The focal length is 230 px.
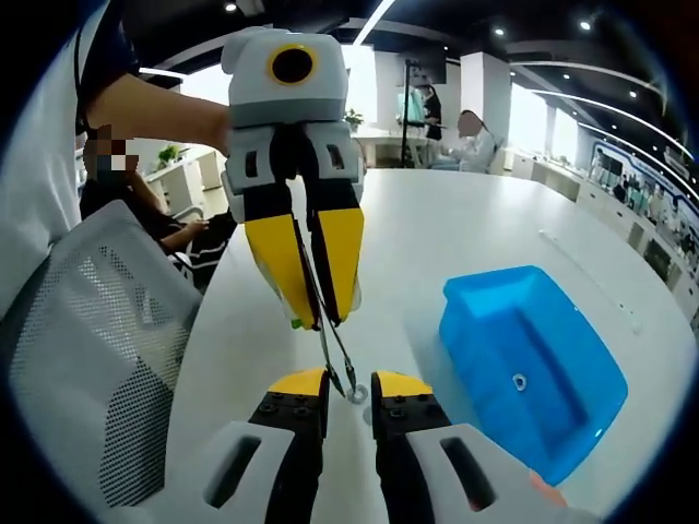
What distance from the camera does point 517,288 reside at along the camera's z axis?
7.25 inches

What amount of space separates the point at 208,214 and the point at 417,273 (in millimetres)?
2830

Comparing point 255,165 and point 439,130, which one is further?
point 439,130

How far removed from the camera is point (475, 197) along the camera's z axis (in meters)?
0.492

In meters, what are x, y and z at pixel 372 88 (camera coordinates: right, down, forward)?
(0.383, -3.191, 3.206)

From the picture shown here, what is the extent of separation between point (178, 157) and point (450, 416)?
13.481 feet

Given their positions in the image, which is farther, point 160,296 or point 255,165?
point 160,296

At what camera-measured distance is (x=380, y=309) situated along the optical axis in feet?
0.703

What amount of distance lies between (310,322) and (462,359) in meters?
0.126

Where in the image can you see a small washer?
(359, 392)

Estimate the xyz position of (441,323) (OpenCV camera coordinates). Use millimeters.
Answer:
(76, 47, 180)

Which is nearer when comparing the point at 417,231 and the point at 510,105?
the point at 417,231

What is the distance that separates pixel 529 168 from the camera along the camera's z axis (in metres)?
2.063

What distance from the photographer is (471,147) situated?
169.0cm

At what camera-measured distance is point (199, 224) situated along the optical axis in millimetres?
732

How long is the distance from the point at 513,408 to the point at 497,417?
20 millimetres

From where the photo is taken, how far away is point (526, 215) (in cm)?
41.6

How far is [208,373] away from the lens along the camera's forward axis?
152 millimetres

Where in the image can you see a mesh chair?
[99,349]
